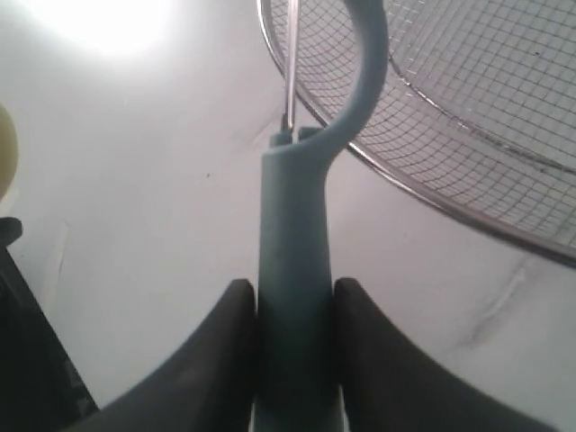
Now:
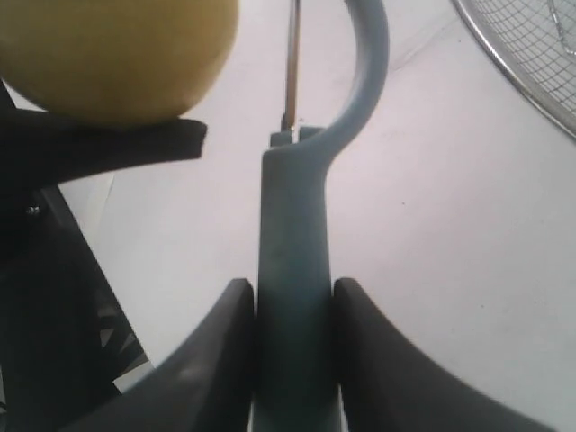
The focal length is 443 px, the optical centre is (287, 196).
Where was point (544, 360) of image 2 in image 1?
hidden
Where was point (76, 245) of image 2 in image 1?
[36, 320]
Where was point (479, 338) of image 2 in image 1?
hidden
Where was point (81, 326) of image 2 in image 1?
[48, 395]
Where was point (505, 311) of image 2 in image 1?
hidden
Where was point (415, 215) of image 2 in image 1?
hidden
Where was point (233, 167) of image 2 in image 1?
[160, 227]
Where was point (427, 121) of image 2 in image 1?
hidden
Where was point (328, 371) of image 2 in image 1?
on the gripper
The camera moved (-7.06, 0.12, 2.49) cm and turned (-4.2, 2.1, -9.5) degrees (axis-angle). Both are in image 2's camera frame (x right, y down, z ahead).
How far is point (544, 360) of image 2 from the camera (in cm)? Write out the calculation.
Match in image 1: hidden, so can't triangulate
Depth ≈ 20.5 cm
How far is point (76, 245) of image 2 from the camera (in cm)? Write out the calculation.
Match in image 1: (36, 320)
Lens distortion: small
Without the rotation = (36, 320) rotated by (4.2, -2.1, 9.5) degrees = (3, 244)
Disparity in x = 3 - 76 = -73 px
Pixels from centre = 3 - 287 = -284 px
Depth = (focal length · move right - pixels from centre · move ahead) / disparity = (443 · (-7.06) - (-284) · 2.49) / (-73) = (-3127.58 - (-707.16)) / (-73) = -2420.42 / (-73) = 33.2 cm
